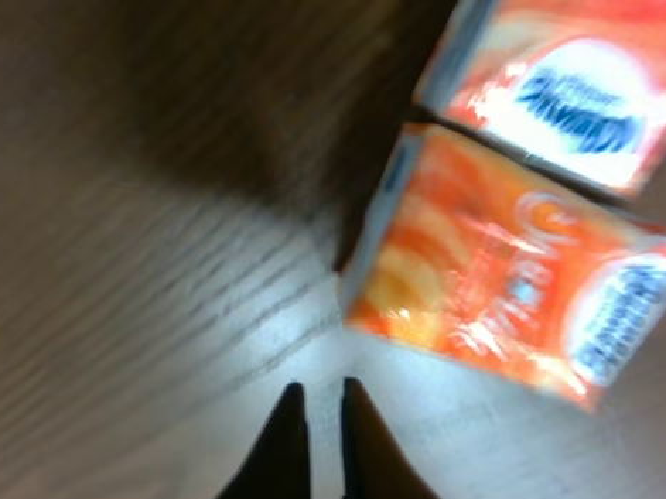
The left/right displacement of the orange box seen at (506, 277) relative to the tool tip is 4.6cm to the right.
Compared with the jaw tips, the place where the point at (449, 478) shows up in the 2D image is lower.
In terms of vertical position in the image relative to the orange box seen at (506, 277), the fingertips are further down.
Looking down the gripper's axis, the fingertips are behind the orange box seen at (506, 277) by 2.7cm.
